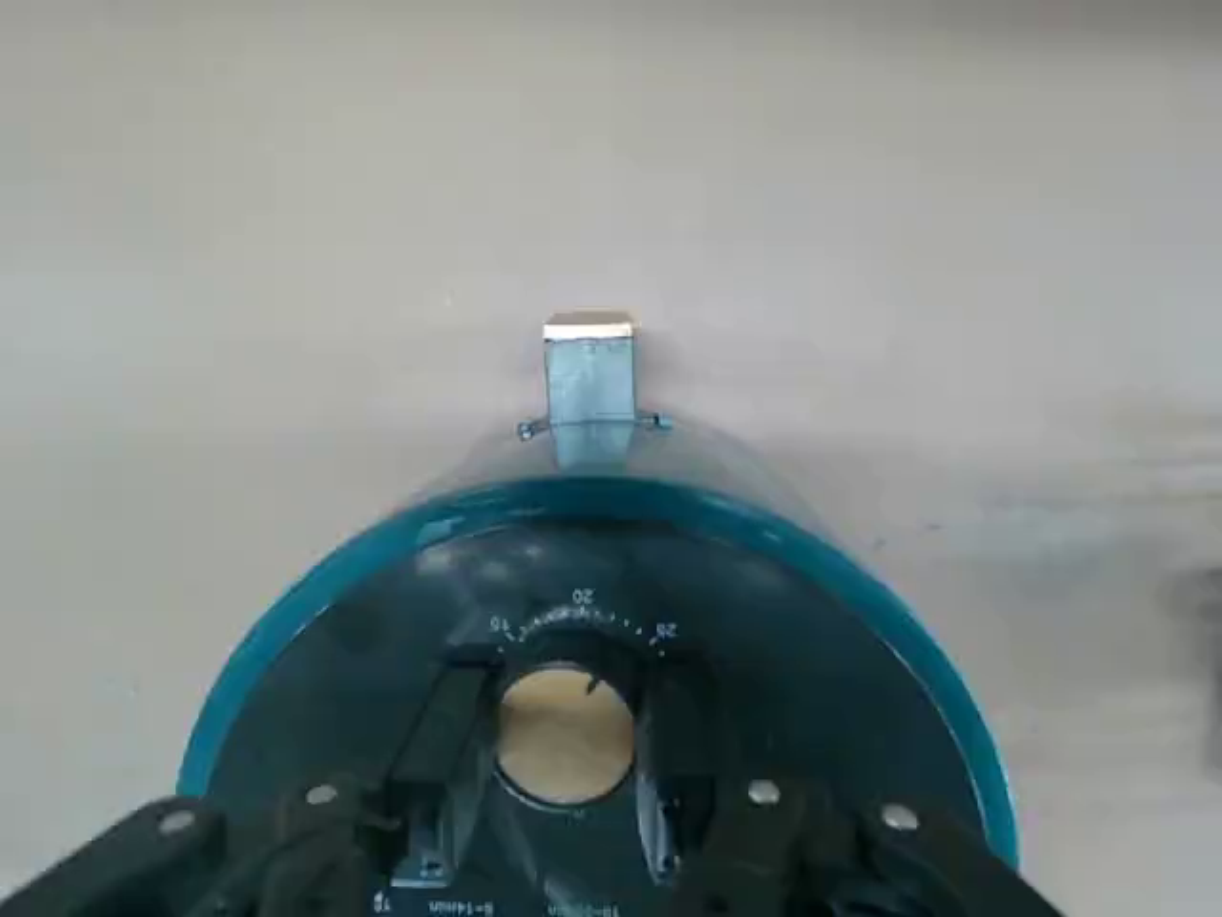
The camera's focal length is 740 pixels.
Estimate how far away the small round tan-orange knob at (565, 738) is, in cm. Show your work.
Real size: about 3.0 cm
Edges: (565, 665), (565, 803)
Size in pixels = 803 - 665 = 138 px
Depth = focal length * real size / size in pixels = 740 * 3.0 / 138 = 16.1 cm
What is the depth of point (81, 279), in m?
0.428
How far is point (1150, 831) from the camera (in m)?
0.441
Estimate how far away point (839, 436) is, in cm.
42.3
